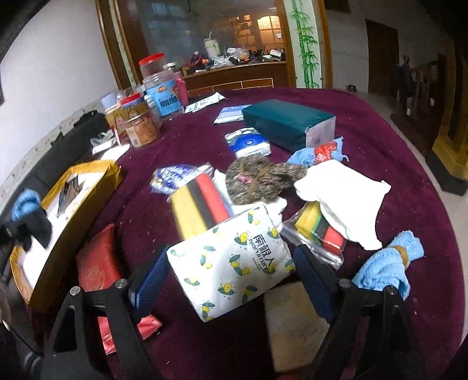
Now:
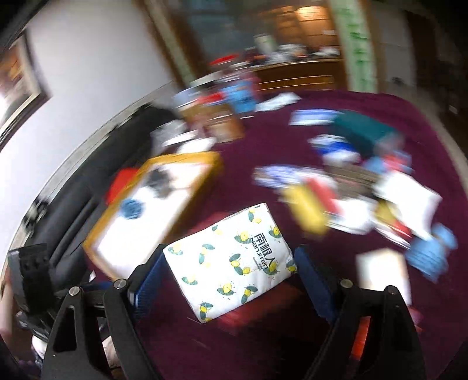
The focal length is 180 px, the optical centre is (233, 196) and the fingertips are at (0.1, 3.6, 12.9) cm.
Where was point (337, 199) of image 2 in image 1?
[224, 200]
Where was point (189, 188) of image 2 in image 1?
[81, 200]
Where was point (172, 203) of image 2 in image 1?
[67, 216]
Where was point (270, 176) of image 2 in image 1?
[163, 180]
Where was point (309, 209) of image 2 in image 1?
[184, 218]
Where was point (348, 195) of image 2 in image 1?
[240, 194]
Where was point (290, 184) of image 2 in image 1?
[176, 189]
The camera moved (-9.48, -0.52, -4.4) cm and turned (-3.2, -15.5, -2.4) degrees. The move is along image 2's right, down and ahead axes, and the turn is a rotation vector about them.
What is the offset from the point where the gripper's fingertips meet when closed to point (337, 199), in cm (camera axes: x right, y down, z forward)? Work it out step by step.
In image 1: (224, 200)
Lens distortion: too large to triangulate
Estimated depth ≈ 20.9 cm
Right of the camera ≈ 13.7 cm
Down from the camera ≈ 0.4 cm
Offset = (right, down, depth) - fingertips = (13.7, 0.4, 20.9) - (0.1, 3.6, 12.9) = (13.6, -3.2, 8.0) cm
Would closing now pinch that exact spot? no
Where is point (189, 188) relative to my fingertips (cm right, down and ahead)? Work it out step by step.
In image 1: (81, 200)
Lens distortion: too large to triangulate
Estimated depth ≈ 35.0 cm
Right of the camera ≈ -8.7 cm
Down from the camera ≈ -1.6 cm
Offset = (right, down, depth) - fingertips = (-8.7, -1.6, 35.0) - (0.1, 3.6, 12.9) = (-8.8, -5.2, 22.1) cm
Would closing now pinch that exact spot? no
